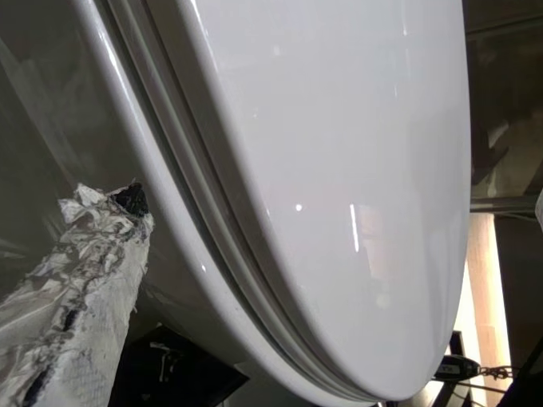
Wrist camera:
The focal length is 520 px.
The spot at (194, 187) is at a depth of 241 mm.
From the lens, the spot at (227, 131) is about 219 mm away.
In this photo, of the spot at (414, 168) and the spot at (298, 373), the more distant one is the spot at (414, 168).
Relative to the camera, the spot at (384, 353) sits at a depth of 319 mm.
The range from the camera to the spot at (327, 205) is 272 mm.
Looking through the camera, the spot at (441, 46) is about 405 mm away.
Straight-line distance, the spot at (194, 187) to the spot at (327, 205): 72 mm.
